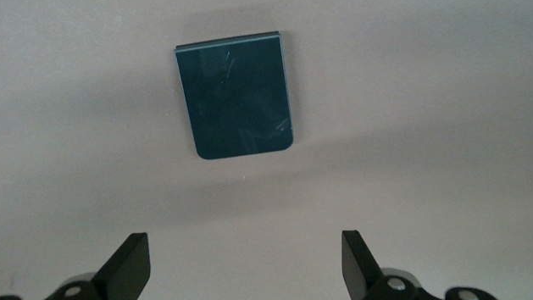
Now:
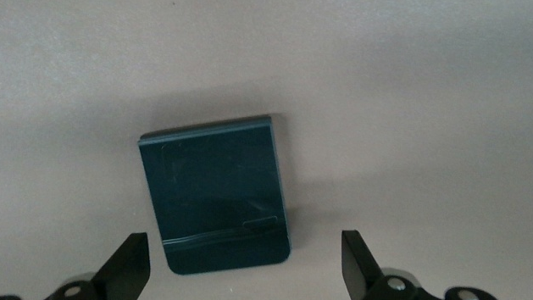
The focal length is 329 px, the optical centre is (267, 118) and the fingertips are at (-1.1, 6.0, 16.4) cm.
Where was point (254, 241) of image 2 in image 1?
[265, 132]
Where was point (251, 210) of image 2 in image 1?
[263, 107]
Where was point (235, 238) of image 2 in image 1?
[249, 130]
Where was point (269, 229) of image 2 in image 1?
[276, 123]
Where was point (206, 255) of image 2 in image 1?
[226, 143]
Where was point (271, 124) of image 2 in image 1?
[281, 37]
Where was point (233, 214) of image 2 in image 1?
[248, 111]
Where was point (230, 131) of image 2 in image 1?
[248, 43]
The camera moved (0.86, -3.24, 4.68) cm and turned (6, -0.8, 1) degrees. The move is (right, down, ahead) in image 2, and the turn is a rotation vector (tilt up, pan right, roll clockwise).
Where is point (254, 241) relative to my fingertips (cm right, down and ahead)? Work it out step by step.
Same point in image 1: (265, 132)
Lens distortion: small
Without the rotation = (265, 132) rotated by (-6, 0.8, -1) degrees = (270, 167)
Shift in y = 167 - 241 = -74 px
Pixels from centre = 167 - 118 = 49 px
Depth = (focal length * move down - pixels from centre * move ahead) / shift = (329 * (-3.24) - 49 * 4.68) / (-74) = (-1065.96 - 229.32) / (-74) = -1295.28 / (-74) = 17.5 cm
Right of the camera = (x - centre x) * depth / focal length = (254 - 267) * 17.5 / 329 = -0.7 cm
Down from the camera = (y - centre y) * depth / focal length = (241 - 118) * 17.5 / 329 = 6.5 cm
From the fingertips = (right, down, depth) - fingertips = (-0.7, 6.5, 17.5) - (-1.1, 6.0, 16.4) = (0.4, 0.5, 1.1) cm
Would the fingertips close on that exact spot? maybe
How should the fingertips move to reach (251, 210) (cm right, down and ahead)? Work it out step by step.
Same point in image 1: (263, 107)
Lens distortion: small
Without the rotation = (263, 107) rotated by (-6, 0.8, -1) degrees = (268, 142)
Shift in y = 142 - 210 = -68 px
Pixels from centre = 142 - 118 = 24 px
Depth = (focal length * move down - pixels from centre * move ahead) / shift = (329 * (-3.24) - 24 * 4.68) / (-68) = (-1065.96 - 112.32) / (-68) = -1178.28 / (-68) = 17.3 cm
Right of the camera = (x - centre x) * depth / focal length = (251 - 267) * 17.3 / 329 = -0.8 cm
Down from the camera = (y - centre y) * depth / focal length = (210 - 118) * 17.3 / 329 = 4.8 cm
From the fingertips = (right, down, depth) - fingertips = (-0.8, 4.8, 17.3) - (-1.1, 6.0, 16.4) = (0.3, -1.2, 0.9) cm
Would the fingertips close on that exact spot? maybe
